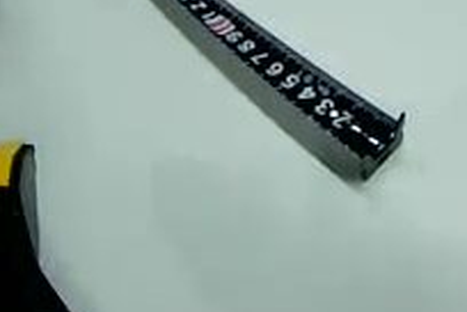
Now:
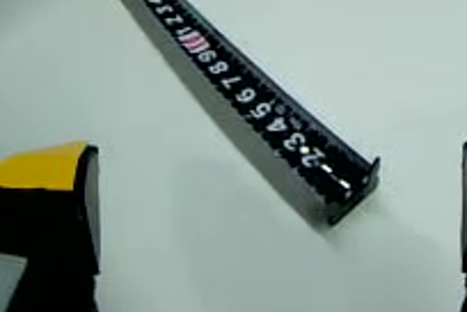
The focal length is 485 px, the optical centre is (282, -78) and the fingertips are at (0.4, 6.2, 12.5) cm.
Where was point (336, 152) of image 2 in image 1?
[363, 113]
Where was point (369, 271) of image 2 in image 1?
[399, 225]
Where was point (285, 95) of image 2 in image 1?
[311, 65]
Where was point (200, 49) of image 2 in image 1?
[226, 31]
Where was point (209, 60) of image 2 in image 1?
[236, 40]
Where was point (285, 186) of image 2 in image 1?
[318, 148]
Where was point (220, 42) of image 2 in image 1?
[246, 23]
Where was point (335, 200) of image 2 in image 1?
[368, 155]
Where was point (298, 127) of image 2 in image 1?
[327, 93]
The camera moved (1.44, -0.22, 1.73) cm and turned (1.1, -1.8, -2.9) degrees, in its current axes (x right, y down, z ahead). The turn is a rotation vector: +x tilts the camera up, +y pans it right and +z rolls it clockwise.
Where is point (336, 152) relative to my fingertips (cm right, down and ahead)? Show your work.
Match in image 1: (363, 113)
Lens distortion: significant, but it mostly cancels in the depth
Corrected for the turn = (363, 113) rotated by (-1.1, 1.8, 2.9) degrees = (369, 129)
Disparity in x = 369 - 336 = 33 px
Pixels from centre = 369 - 282 = 87 px
Depth = (focal length · move right - pixels from centre · move ahead) / disparity = (485 · 1.44 - 87 · 1.73) / 33 = (698.4 - 150.51) / 33 = 547.89 / 33 = 16.6 cm
Right of the camera ≈ 2.0 cm
Down from the camera ≈ 8.6 cm
Offset = (right, down, depth) - fingertips = (2.0, 8.6, 16.6) - (0.4, 6.2, 12.5) = (1.6, 2.4, 4.1) cm
Would closing now pinch that exact spot? no
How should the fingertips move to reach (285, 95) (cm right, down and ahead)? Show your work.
Match in image 1: (311, 65)
Lens distortion: small
Corrected for the turn = (311, 65) rotated by (-1.1, 1.8, 2.9) degrees = (319, 77)
Disparity in x = 319 - 285 = 34 px
Pixels from centre = 319 - 282 = 37 px
Depth = (focal length · move right - pixels from centre · move ahead) / disparity = (485 · 1.44 - 37 · 1.73) / 34 = (698.4 - 64.01) / 34 = 634.39 / 34 = 18.7 cm
Right of the camera ≈ 0.1 cm
Down from the camera ≈ 6.9 cm
Offset = (right, down, depth) - fingertips = (0.1, 6.9, 18.7) - (0.4, 6.2, 12.5) = (-0.3, 0.7, 6.2) cm
Would closing now pinch that exact spot? no
